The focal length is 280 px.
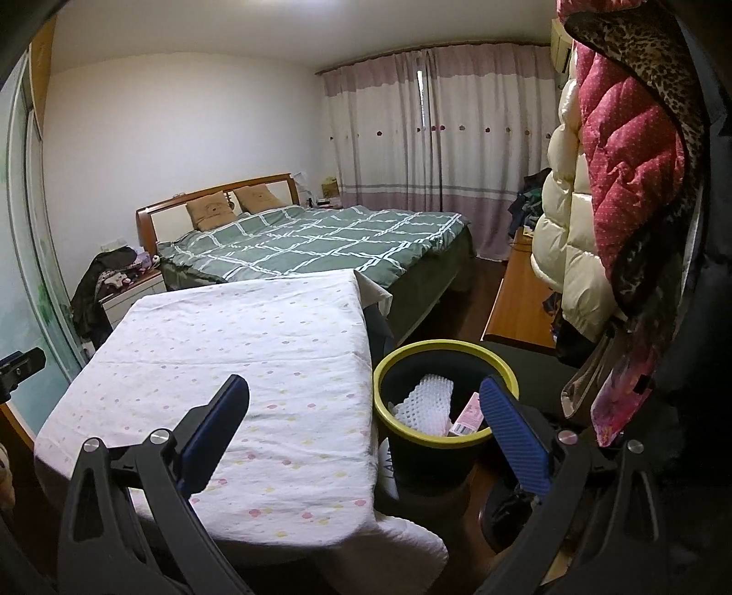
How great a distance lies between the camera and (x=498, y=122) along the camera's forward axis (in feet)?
7.38

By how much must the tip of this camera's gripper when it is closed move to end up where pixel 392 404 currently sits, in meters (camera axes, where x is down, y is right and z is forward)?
(0.152, 0.052, 0.350)

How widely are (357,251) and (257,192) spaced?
6.333 ft

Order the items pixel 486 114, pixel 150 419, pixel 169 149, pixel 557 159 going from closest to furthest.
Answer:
pixel 150 419
pixel 557 159
pixel 169 149
pixel 486 114

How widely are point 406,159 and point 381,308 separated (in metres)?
2.81

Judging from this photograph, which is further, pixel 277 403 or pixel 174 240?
pixel 174 240

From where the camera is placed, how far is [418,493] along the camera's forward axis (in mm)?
446

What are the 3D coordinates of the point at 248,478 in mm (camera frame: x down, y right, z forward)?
(182, -117, 227)

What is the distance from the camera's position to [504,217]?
2.62 m

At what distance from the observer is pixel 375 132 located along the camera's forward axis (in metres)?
3.02

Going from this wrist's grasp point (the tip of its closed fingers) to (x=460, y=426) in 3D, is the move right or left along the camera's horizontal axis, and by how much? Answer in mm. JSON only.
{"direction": "right", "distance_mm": 145}

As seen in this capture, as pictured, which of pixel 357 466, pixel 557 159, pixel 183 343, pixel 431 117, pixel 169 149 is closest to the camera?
pixel 357 466

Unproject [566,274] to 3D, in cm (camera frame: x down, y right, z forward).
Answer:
(-4.1, 33.1, 37.0)

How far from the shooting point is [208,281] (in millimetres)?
1427

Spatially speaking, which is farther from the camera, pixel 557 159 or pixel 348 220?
pixel 348 220

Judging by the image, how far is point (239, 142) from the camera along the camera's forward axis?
2.50 metres

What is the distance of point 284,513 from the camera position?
195 mm

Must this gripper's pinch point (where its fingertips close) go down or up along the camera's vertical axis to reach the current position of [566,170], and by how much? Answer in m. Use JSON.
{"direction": "up", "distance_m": 0.256}

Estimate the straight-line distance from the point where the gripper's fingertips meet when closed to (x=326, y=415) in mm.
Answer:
210

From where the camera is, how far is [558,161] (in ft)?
1.15

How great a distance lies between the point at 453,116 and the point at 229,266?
8.877 feet

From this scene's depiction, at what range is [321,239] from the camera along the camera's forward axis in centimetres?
178.5

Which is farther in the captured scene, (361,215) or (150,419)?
(361,215)

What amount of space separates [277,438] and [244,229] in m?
2.33

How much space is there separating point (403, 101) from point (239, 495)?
3561mm

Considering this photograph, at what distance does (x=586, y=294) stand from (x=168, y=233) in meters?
2.77

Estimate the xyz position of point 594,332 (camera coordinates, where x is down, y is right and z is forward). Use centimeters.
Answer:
(5.0, 36.3, 32.7)
